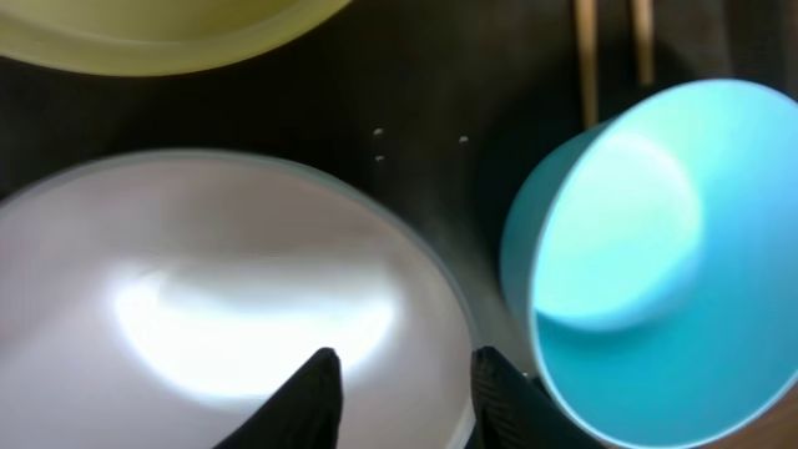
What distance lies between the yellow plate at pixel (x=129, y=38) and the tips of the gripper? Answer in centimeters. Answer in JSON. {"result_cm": 12.2}
